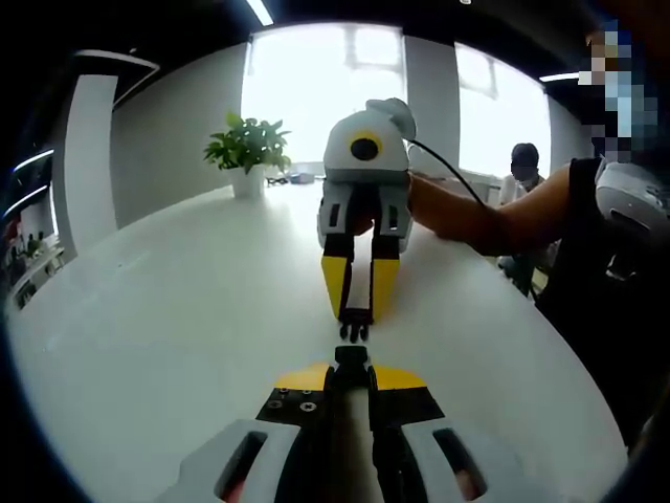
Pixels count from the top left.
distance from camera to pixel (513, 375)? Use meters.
roughly 0.108 m
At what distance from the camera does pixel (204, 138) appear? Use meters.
roughly 1.793 m
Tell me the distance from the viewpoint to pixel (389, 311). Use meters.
roughly 0.183 m
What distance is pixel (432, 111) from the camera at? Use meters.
roughly 1.811 m
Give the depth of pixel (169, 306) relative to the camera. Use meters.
roughly 0.176 m
